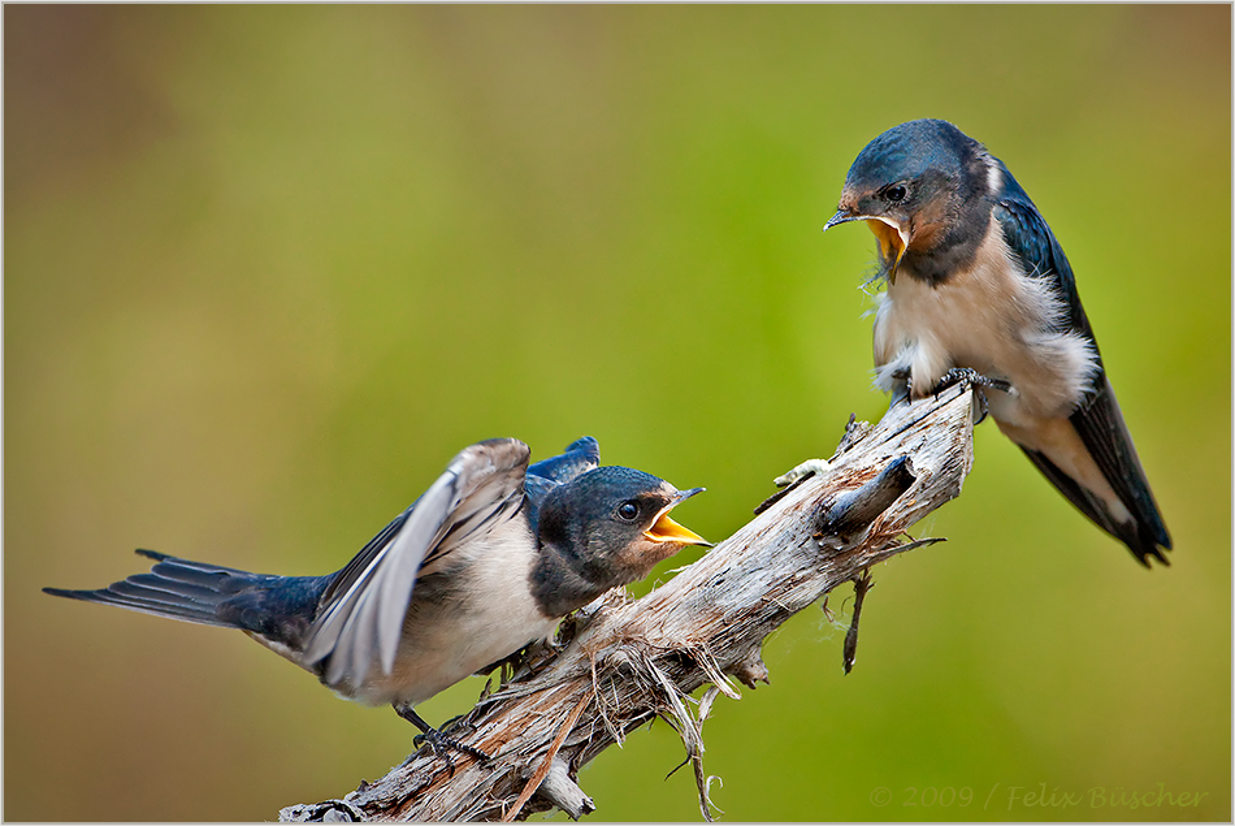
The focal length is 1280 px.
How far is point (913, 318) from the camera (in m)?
0.33
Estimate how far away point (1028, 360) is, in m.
0.33
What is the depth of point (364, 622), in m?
0.23
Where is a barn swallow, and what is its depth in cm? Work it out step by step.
Pixel: (438, 578)
Endpoints: (53, 593), (698, 489)
Size in the image = √((698 − 53)² + (593 − 489)²) = 653 px
Physical size ≈ 14.3 cm
Distance = focal length × physical size / size in the image = 1280 × 14.3 / 653 = 28.0 cm
